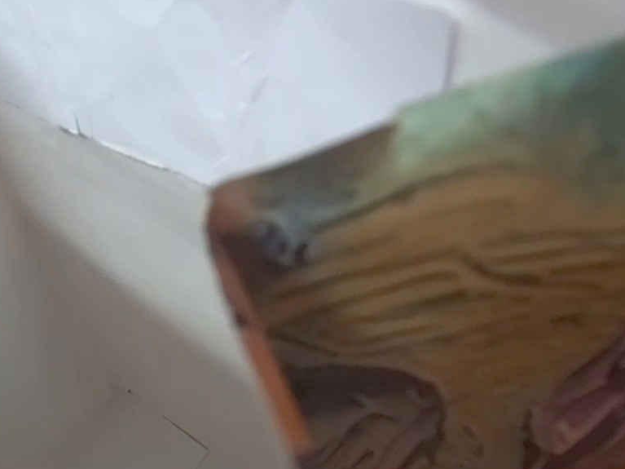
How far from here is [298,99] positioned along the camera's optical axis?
130mm

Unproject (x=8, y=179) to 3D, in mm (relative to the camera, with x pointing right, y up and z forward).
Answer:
(-128, 24, 212)

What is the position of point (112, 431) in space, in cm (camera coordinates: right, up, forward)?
(-11.6, -10.7, 29.4)

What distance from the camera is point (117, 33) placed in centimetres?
14.2

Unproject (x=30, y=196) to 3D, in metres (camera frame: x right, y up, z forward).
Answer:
(-0.119, 0.016, 0.214)

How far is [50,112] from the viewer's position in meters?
0.174

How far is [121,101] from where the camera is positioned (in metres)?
0.157

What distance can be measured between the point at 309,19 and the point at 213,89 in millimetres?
34

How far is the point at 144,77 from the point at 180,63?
15 millimetres

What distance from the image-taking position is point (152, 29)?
5.37 inches

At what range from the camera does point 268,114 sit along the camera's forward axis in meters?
0.136

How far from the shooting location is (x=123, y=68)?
0.149 m

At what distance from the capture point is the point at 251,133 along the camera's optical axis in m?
0.143

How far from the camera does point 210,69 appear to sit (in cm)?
13.6
